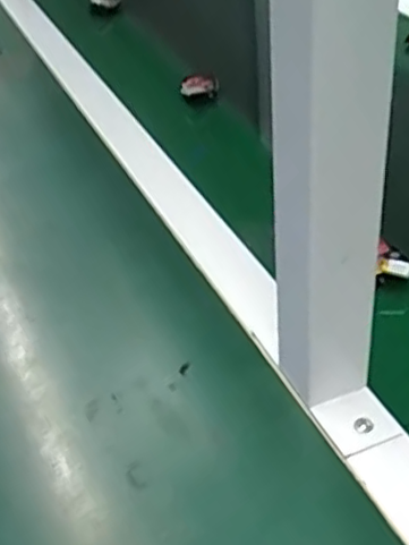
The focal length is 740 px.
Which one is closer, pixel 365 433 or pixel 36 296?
pixel 365 433

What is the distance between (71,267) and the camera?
1.821 ft

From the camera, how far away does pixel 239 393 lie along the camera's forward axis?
43.4 cm

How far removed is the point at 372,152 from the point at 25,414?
249 mm

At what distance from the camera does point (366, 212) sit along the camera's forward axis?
0.35 m

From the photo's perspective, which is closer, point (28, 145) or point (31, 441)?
point (31, 441)

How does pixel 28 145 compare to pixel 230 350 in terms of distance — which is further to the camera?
pixel 28 145

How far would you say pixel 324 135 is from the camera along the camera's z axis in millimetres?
318

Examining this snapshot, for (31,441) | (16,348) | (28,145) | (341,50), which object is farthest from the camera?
(28,145)

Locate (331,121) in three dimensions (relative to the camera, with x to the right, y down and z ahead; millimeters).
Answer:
(54, -63, 316)

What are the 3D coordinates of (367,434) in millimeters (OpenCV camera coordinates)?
(90, 90, 399)

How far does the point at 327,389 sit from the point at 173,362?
9.9 cm

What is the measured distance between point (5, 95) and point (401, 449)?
1.820ft

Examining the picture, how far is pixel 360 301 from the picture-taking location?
1.250 feet

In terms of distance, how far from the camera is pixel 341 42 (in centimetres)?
29.7

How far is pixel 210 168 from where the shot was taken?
77.4 cm

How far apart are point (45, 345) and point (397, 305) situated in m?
0.24

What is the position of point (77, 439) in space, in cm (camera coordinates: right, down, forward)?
(-7.2, 9.5, 42.1)

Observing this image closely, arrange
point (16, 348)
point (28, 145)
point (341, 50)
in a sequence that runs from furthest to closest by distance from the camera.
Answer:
point (28, 145)
point (16, 348)
point (341, 50)

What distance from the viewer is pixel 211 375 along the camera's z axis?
44.6 centimetres

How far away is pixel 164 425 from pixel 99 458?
1.61 inches

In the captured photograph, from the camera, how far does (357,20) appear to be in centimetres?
29.4

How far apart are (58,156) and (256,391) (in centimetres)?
36.3
